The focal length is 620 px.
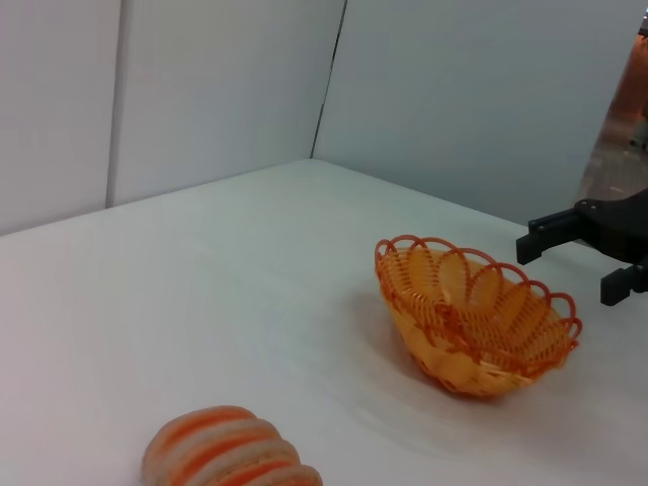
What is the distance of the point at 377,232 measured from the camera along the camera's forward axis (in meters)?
0.639

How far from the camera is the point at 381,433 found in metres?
0.333

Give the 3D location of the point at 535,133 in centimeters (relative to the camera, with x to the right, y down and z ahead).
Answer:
(26.7, -13.9, 76.2)

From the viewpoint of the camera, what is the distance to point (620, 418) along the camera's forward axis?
403mm

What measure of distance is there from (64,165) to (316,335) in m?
0.239

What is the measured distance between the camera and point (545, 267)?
0.652 metres

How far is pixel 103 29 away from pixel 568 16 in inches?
20.54

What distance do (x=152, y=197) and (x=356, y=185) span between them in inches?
11.58

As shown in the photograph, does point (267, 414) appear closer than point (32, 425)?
No

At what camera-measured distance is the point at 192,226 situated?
54.5 centimetres

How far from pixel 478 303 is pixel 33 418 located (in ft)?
1.057

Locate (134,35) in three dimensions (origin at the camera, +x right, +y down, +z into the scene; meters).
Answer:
(-0.144, -0.166, 0.490)

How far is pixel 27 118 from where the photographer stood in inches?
17.06

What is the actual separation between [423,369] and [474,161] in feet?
1.560

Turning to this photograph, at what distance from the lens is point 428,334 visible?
36.6cm

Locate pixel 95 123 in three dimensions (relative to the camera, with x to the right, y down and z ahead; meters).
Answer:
(-0.174, -0.097, 0.490)

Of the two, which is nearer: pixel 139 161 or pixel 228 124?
pixel 139 161

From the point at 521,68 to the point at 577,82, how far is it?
6.5 centimetres

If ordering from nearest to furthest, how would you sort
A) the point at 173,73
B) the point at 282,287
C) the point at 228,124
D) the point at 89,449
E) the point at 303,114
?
the point at 89,449 → the point at 282,287 → the point at 173,73 → the point at 228,124 → the point at 303,114

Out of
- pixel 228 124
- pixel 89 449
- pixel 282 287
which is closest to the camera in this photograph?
pixel 89 449

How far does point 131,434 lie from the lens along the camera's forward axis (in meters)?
0.291

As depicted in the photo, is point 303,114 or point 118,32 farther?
point 303,114

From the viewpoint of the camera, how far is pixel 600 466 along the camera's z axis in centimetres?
34.9
